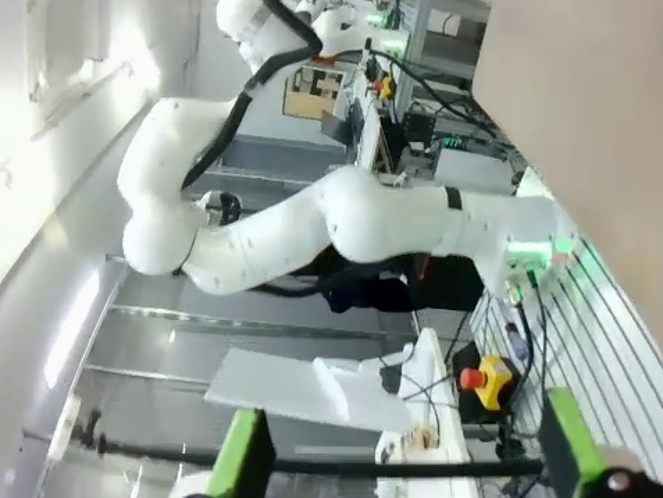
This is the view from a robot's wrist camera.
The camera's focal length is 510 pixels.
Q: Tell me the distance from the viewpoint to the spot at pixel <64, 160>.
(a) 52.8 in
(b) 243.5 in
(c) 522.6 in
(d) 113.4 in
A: (d) 113.4 in
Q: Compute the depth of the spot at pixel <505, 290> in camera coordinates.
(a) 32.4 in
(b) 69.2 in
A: (a) 32.4 in
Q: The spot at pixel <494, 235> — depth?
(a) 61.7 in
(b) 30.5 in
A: (b) 30.5 in
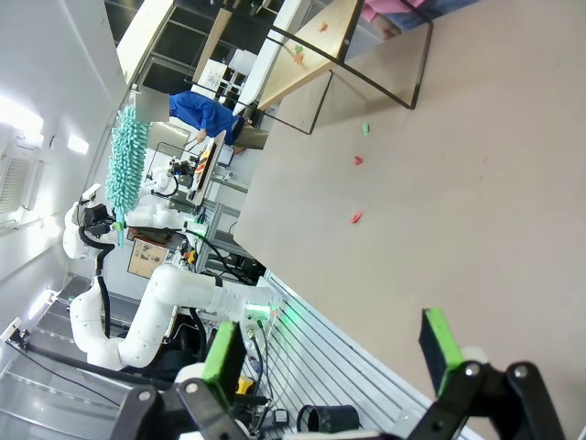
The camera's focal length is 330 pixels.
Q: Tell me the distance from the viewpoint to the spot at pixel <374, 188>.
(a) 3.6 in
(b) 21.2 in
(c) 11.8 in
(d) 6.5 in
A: (b) 21.2 in
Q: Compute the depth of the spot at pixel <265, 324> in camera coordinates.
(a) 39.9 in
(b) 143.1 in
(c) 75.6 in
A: (a) 39.9 in
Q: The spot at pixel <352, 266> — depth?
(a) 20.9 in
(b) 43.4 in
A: (a) 20.9 in
